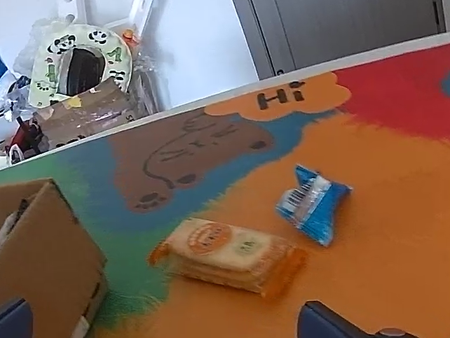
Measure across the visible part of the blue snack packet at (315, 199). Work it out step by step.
Physical size ≈ 3.9 cm
Edges: (300, 230), (326, 179)
Size in the image = √((326 − 300)² + (230 − 179)²) = 57 px
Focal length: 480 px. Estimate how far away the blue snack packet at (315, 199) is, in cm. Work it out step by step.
Distance = focal length × physical size ÷ size in the image = 480 × 3.9 ÷ 57 = 32.8 cm
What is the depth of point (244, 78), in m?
1.96
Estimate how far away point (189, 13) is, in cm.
182.3
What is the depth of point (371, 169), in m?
0.34
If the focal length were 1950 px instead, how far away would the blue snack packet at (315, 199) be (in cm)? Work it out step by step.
Distance = focal length × physical size ÷ size in the image = 1950 × 3.9 ÷ 57 = 133.4 cm
